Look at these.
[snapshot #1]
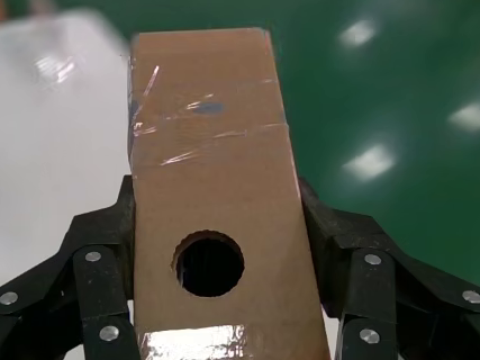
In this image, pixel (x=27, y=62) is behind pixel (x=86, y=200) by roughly 19.6 cm.
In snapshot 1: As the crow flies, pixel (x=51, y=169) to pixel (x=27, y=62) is 27.8 cm.
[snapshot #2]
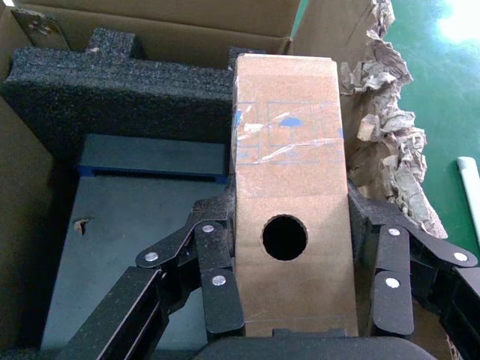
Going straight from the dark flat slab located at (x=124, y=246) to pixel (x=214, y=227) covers 29.1 cm.
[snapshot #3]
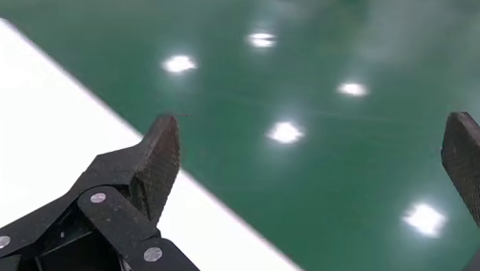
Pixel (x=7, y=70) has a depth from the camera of 78.1 cm.
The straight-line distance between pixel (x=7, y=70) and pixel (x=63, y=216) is 78.6 cm.
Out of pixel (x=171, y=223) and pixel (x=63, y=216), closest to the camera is pixel (x=63, y=216).
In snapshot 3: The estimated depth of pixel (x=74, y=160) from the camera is 63.0 cm.
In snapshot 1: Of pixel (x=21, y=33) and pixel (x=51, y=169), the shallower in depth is pixel (x=51, y=169).
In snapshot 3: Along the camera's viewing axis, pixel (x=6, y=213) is 56.6 cm out.
